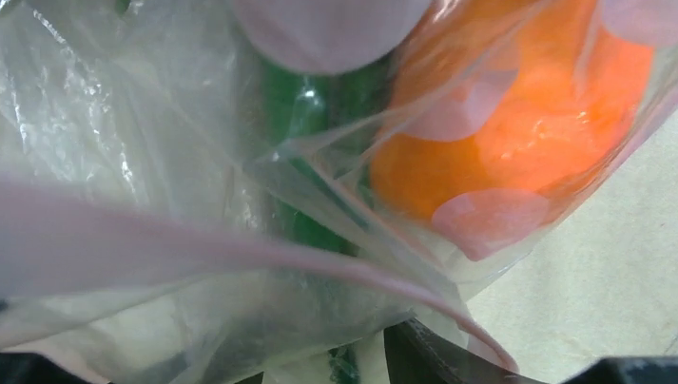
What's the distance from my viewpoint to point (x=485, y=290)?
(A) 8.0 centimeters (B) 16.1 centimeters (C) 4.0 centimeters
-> B
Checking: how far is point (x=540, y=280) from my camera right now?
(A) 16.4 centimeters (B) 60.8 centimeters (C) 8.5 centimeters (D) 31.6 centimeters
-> A
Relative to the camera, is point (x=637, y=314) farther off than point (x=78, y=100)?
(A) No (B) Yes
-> B
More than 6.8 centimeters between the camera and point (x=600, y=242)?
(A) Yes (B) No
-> A
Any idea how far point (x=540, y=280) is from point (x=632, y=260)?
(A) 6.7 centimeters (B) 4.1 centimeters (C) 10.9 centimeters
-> B
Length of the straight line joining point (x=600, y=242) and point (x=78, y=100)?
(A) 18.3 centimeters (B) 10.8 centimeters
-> A
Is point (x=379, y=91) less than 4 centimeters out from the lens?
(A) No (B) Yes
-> A
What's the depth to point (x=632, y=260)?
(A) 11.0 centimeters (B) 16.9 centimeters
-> B
